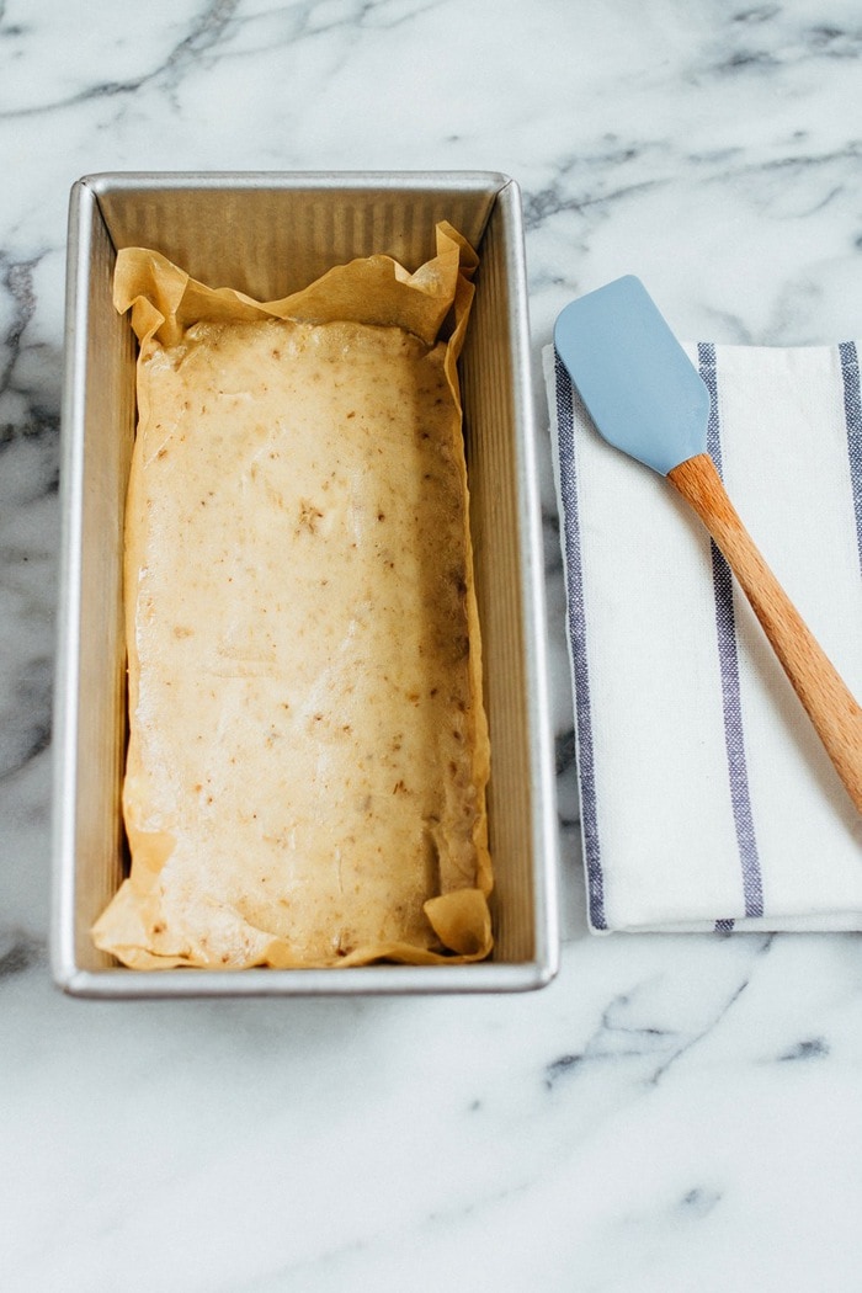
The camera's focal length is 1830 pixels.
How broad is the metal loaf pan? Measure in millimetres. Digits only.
132
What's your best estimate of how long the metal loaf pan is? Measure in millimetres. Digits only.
231
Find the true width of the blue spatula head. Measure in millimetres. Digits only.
34
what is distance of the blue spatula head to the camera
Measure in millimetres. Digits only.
560
